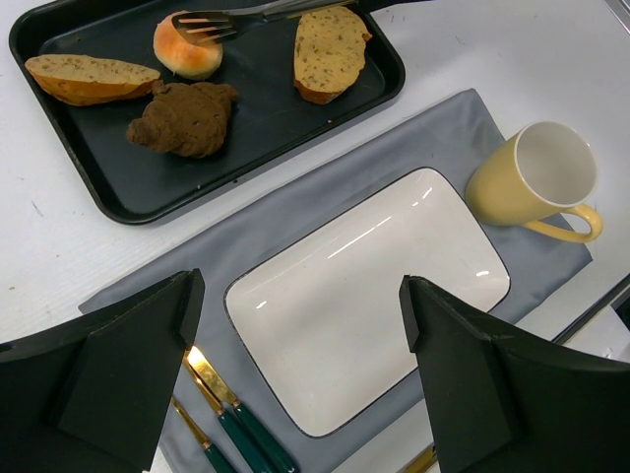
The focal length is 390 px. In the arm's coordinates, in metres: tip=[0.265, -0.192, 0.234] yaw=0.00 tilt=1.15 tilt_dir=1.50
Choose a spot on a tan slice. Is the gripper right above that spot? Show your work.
Tan slice: pixel (331, 38)
Where the gripper would land: (270, 317)
Error right in the picture ≈ 0.052 m
Error up in the picture ≈ 0.290 m
Picture right, in the arm's axes = (cos(yaw), sin(yaw)) = (cos(0.00), sin(0.00)) = (1.000, 0.000)
Picture up, in the arm's axes = (-sin(yaw), cos(yaw)) = (0.000, 1.000)
Move = error right * picture right + error up * picture up = 0.052 * (1.000, 0.000) + 0.290 * (0.000, 1.000) = (0.052, 0.290) m
New position = tip + move = (0.265, -0.192) + (0.052, 0.290) = (0.317, 0.098) m
Distance to move = sqrt(0.052^2 + 0.290^2) = 0.295 m
Lined up (within 0.02 m)? 0.295 >= 0.02, so no
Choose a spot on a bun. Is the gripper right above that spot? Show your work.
Bun: pixel (195, 63)
Where the gripper would land: (270, 317)
Error right in the picture ≈ -0.082 m
Error up in the picture ≈ 0.235 m
Picture right, in the arm's axes = (cos(yaw), sin(yaw)) = (cos(0.00), sin(0.00)) = (1.000, 0.000)
Picture up, in the arm's axes = (-sin(yaw), cos(yaw)) = (0.000, 1.000)
Move = error right * picture right + error up * picture up = -0.082 * (1.000, 0.000) + 0.235 * (0.000, 1.000) = (-0.082, 0.235) m
New position = tip + move = (0.265, -0.192) + (-0.082, 0.235) = (0.183, 0.043) m
Distance to move = sqrt((-0.082)^2 + 0.235^2) = 0.249 m
Lined up (within 0.02 m)? 0.249 >= 0.02, so no
